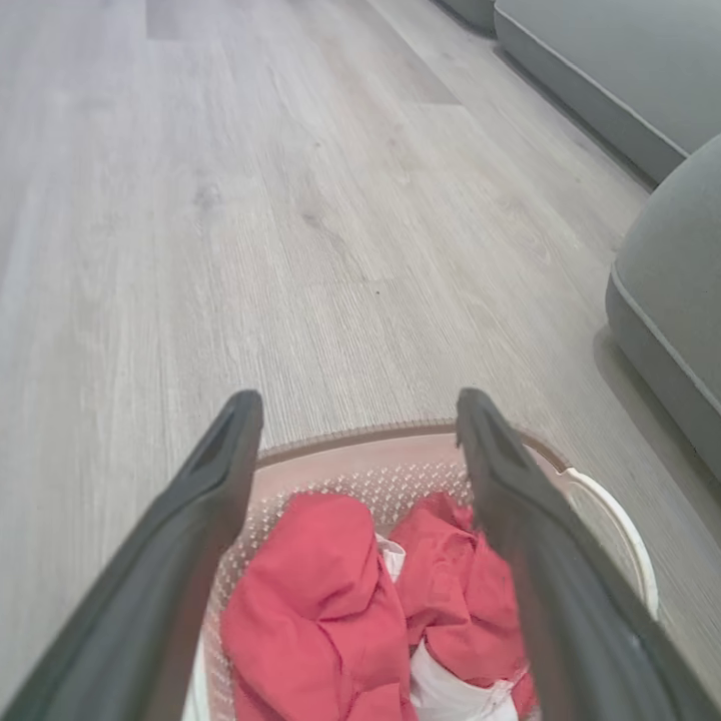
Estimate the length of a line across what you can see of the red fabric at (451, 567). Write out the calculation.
Real size ≈ 14.9 cm
Endpoints: (438, 493), (472, 684)
Apparent size = sqrt((472 - 438)^2 + (684 - 493)^2) = 194 px
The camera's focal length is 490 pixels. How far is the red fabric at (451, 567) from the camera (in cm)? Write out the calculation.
Depth = focal length * real size / apparent size = 490 * 14.9 / 194 = 37.6 cm
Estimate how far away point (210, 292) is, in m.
0.68
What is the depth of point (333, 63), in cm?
130.0
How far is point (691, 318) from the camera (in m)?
0.54
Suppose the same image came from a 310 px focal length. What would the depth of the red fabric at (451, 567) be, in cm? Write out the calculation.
Depth = focal length * real size / apparent size = 310 * 14.9 / 194 = 23.8 cm
